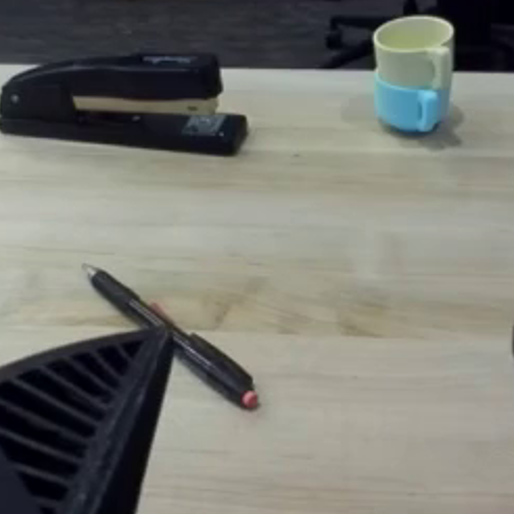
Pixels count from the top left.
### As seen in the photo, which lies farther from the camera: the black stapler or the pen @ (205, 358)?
the black stapler

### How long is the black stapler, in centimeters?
about 15.7 centimeters

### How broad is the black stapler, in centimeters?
about 6.4 centimeters

